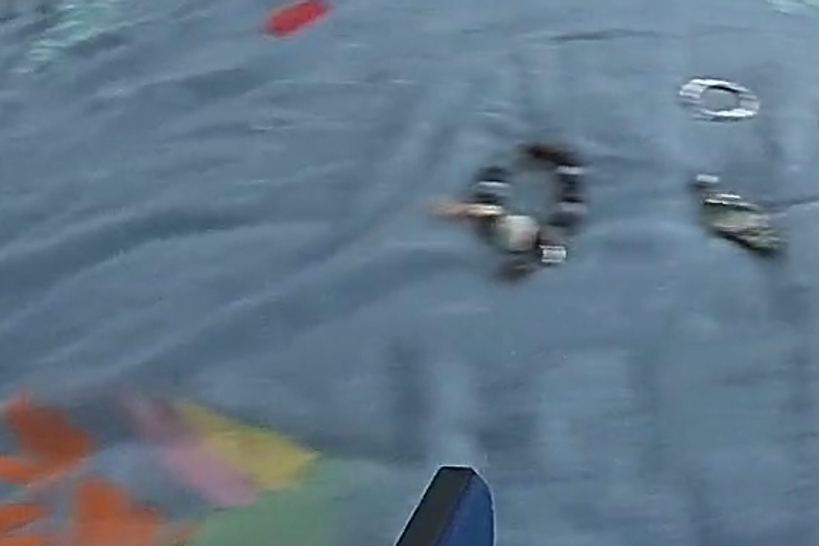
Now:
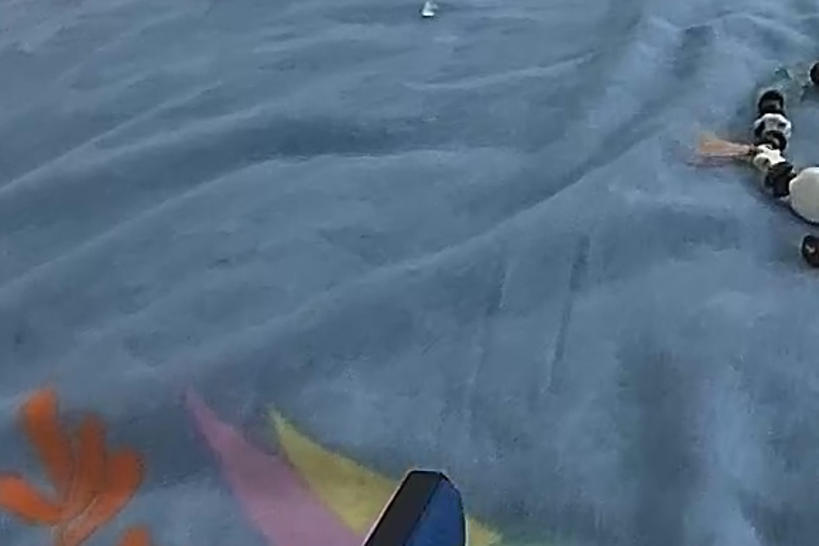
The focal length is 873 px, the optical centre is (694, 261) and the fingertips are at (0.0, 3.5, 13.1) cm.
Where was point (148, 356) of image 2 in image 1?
[85, 369]
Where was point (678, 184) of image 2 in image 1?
[423, 234]
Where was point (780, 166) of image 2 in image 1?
[492, 216]
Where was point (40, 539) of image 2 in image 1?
[25, 490]
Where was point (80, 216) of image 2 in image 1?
[26, 285]
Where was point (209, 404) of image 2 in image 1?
[131, 393]
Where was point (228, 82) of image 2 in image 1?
[123, 186]
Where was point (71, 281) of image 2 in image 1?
[26, 328]
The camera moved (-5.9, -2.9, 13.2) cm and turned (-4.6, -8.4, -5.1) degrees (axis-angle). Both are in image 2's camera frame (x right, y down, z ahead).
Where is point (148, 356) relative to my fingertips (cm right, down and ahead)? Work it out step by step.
Match in image 1: (85, 369)
Lens distortion: too large to triangulate
Estimated depth ≈ 21.7 cm
Right of the camera ≈ -15.9 cm
Down from the camera ≈ 2.8 cm
From the fingertips = (right, down, depth) - fingertips = (-15.9, 2.8, 21.7) - (0.0, 3.5, 13.1) = (-15.9, -0.7, 8.6) cm
Between the fingers? no
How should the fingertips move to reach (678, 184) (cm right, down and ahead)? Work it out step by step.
Match in image 1: (423, 234)
Lens distortion: too large to triangulate
Estimated depth ≈ 27.1 cm
Right of the camera = (x - centre x) × depth / focal length = (678 - 694) × 27.1 / 873 = -0.5 cm
Down from the camera = (y - centre y) × depth / focal length = (184 - 261) × 27.1 / 873 = -2.4 cm
From the fingertips = (right, down, depth) - fingertips = (-0.5, -2.4, 27.1) - (0.0, 3.5, 13.1) = (-0.5, -5.9, 14.0) cm
Between the fingers? no
